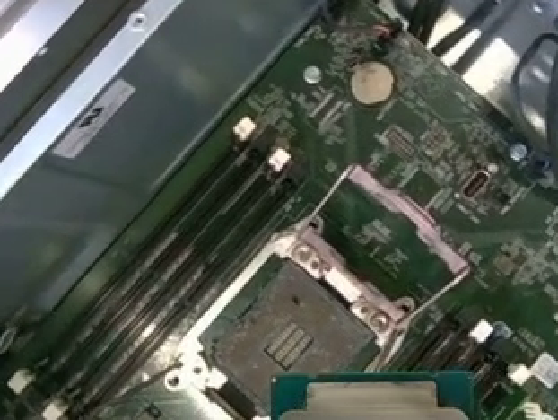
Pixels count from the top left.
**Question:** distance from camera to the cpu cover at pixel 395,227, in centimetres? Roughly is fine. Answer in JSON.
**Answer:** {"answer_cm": 32}

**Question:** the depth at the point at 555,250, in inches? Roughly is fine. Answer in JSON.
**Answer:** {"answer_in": 12}

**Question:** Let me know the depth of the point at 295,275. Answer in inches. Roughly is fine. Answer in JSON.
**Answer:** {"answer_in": 13}

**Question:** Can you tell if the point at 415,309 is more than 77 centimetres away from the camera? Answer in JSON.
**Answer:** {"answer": false}

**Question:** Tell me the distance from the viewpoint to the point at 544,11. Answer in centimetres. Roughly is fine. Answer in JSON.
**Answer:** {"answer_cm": 33}

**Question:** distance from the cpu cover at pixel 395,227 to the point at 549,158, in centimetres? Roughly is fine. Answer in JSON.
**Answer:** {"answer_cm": 7}

